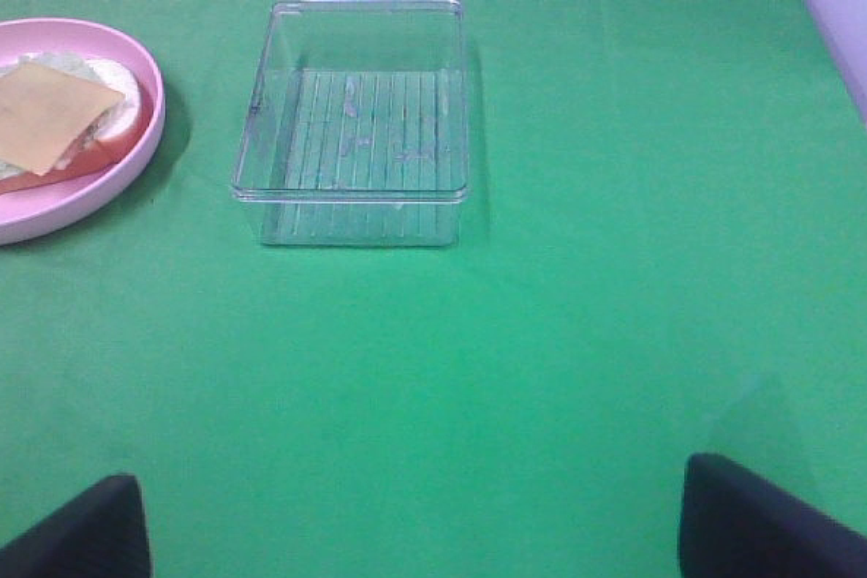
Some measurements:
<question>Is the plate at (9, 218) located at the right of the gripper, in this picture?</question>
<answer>no</answer>
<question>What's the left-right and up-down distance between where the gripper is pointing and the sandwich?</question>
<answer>199 millimetres left, 15 millimetres up</answer>
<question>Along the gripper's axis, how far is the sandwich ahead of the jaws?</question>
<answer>372 millimetres</answer>
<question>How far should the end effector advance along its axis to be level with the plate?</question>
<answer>349 millimetres</answer>
